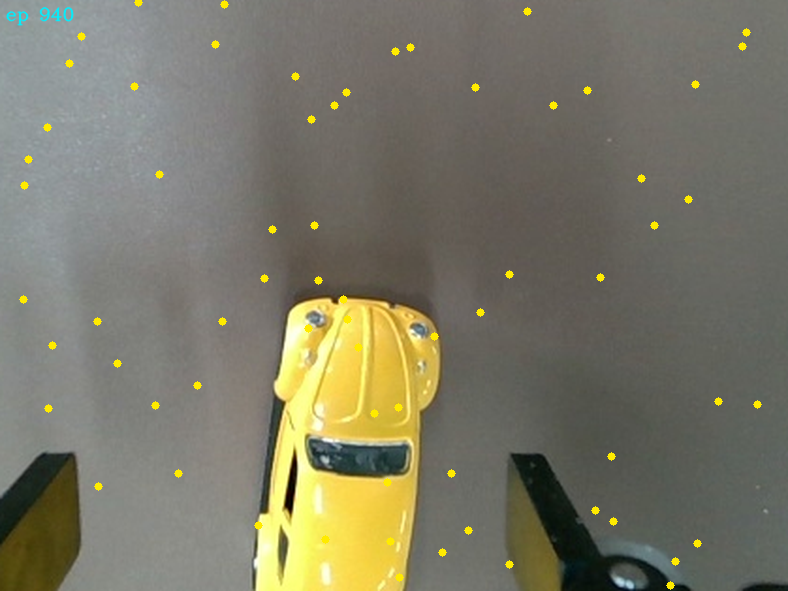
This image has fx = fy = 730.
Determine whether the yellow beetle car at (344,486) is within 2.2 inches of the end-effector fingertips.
yep
